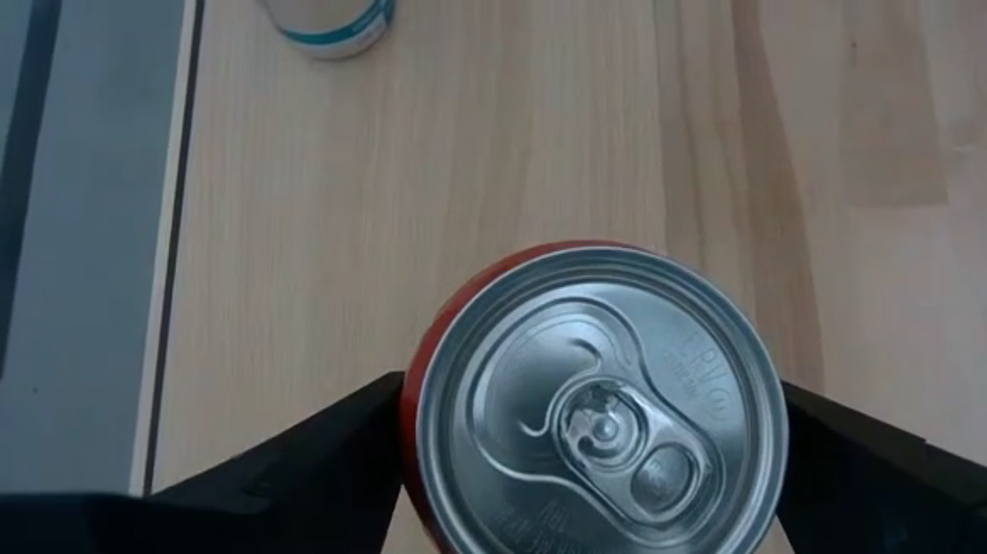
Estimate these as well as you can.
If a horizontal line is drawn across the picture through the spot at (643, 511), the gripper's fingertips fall above it.
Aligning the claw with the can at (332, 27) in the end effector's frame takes 0.09 m left and 0.09 m up.
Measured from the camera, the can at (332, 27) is 0.21 m away.
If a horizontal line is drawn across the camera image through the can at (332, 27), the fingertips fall below it.
